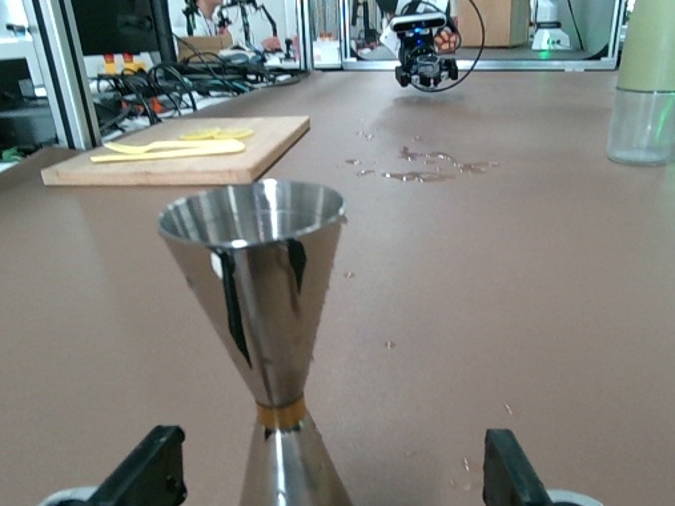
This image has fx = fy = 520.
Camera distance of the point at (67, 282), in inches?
The point at (67, 282) appears at a camera distance of 14.2 inches.
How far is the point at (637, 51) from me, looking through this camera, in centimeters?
From the viewpoint of this photo, the point at (637, 51) is 54.5 centimeters away.
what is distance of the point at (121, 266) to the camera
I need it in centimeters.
Looking through the camera, the point at (121, 266) is about 38.1 centimeters away.
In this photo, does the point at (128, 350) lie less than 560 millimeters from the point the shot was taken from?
yes
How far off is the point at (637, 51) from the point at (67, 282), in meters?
A straight line from the point at (67, 282) to the point at (637, 51) would be 0.600 meters long.
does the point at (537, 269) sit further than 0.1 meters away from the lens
yes
